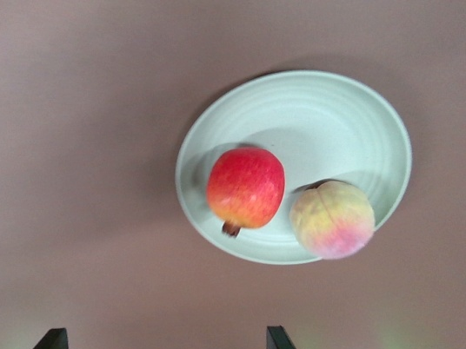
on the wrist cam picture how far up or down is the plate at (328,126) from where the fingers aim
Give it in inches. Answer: Looks like 5 inches up.
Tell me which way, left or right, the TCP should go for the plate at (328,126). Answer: Right for the plate at (328,126).
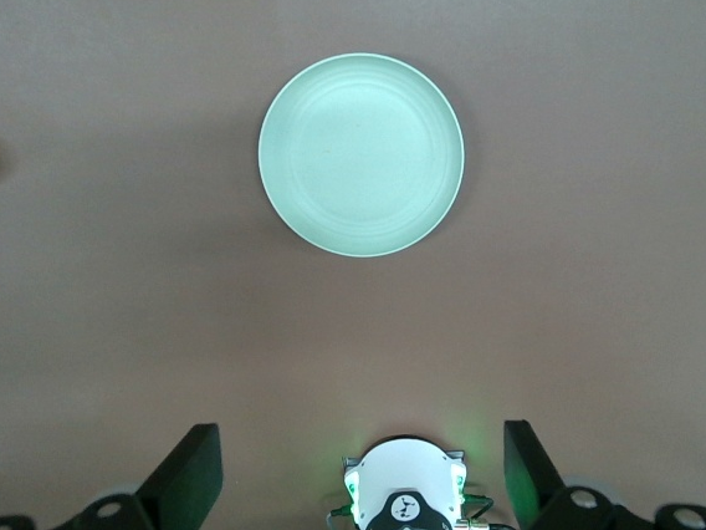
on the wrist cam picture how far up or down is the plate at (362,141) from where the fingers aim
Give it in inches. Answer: Looks like 6 inches up.
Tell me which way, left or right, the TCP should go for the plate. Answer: Left for the plate.
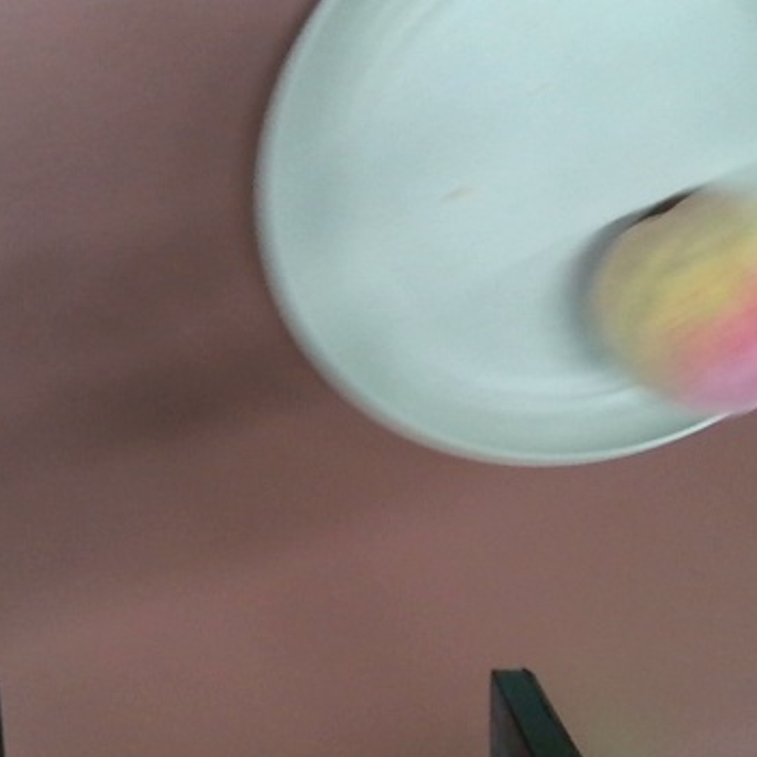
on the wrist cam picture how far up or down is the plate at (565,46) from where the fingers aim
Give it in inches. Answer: Looks like 6 inches up.
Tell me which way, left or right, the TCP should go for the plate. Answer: Right for the plate.
